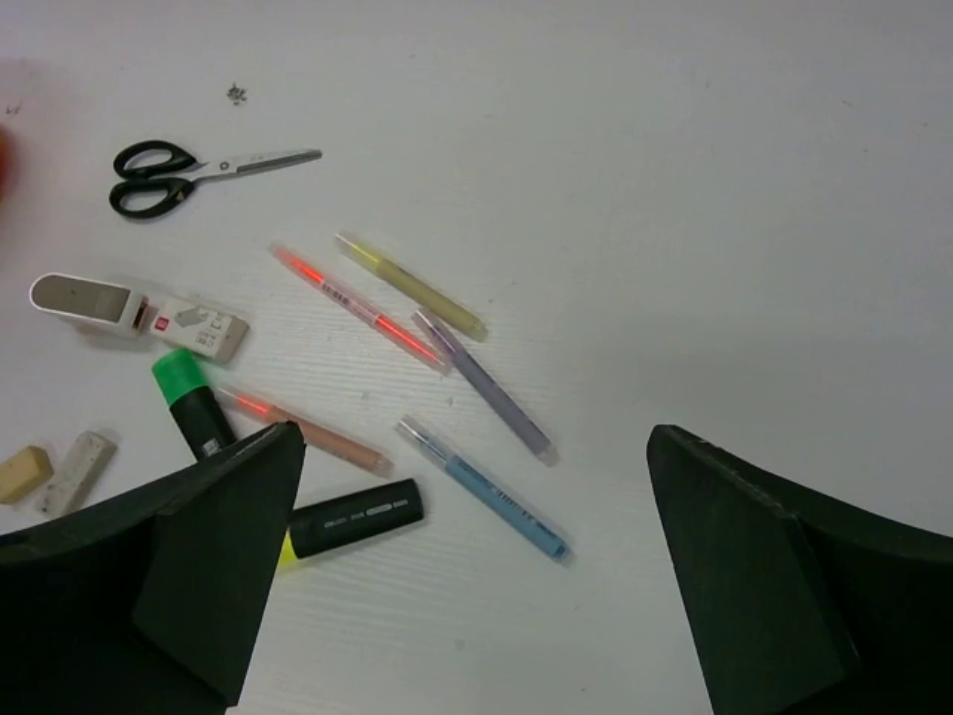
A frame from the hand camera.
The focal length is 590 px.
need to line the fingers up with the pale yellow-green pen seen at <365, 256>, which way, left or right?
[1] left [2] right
[1]

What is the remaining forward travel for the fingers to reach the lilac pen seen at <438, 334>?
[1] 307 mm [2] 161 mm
[2]

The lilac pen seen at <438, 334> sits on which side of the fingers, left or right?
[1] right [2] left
[2]

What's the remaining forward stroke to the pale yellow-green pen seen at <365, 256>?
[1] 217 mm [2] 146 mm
[1]

